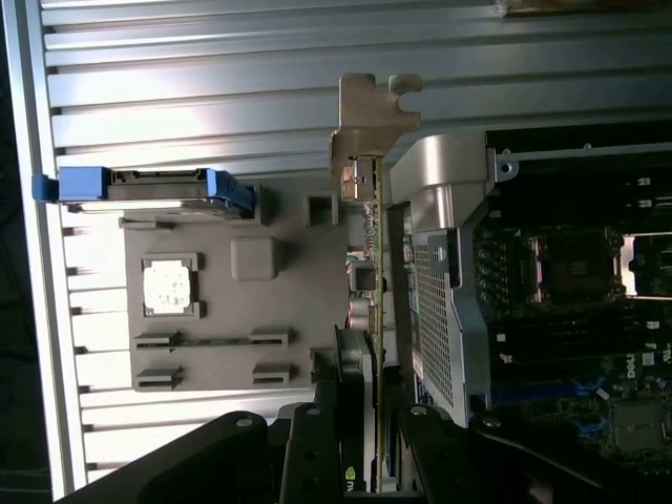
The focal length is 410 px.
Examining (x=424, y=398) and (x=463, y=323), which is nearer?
(x=463, y=323)

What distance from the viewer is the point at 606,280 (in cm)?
39.7

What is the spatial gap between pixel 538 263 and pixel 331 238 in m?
0.200

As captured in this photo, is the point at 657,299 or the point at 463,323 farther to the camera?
the point at 657,299

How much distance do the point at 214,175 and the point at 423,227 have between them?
16.2cm

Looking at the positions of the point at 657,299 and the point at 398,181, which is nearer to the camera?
the point at 398,181

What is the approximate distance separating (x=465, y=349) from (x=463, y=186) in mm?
97

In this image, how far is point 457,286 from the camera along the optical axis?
26.2cm

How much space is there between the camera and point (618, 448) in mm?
405

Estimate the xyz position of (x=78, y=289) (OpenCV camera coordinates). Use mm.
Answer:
(-259, 32, 414)

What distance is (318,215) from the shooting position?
1.286 feet

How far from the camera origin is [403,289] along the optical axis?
0.398 meters

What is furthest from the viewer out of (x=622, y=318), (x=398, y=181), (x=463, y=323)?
(x=622, y=318)

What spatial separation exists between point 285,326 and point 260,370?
4.7 cm

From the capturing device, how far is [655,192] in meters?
0.396

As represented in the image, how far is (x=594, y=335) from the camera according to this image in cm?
39.7

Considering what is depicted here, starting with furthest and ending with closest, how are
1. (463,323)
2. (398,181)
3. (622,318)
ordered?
(622,318) > (398,181) > (463,323)

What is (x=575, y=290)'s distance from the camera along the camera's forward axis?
0.397 meters

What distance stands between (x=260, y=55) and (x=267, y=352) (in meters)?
0.295

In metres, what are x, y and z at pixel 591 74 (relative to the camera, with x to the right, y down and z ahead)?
(0.258, -0.184, 0.411)

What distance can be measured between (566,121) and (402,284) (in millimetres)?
234

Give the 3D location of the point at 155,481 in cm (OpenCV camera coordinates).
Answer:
(-3.4, 4.3, 7.8)

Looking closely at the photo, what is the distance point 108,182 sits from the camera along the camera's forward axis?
0.256m
